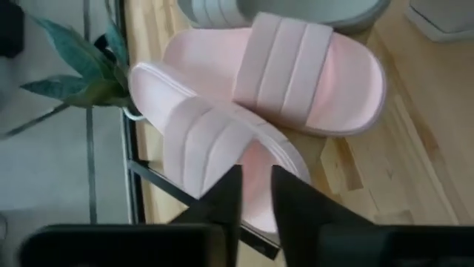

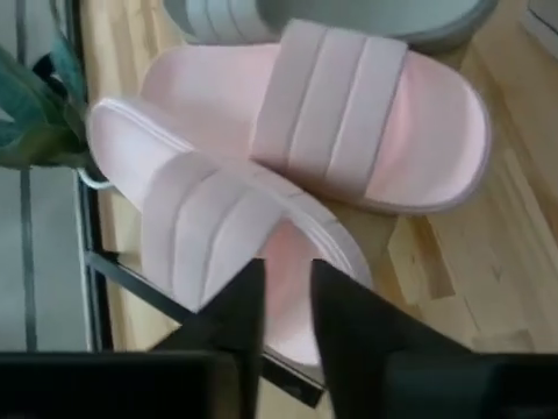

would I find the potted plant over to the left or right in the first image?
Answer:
Left.
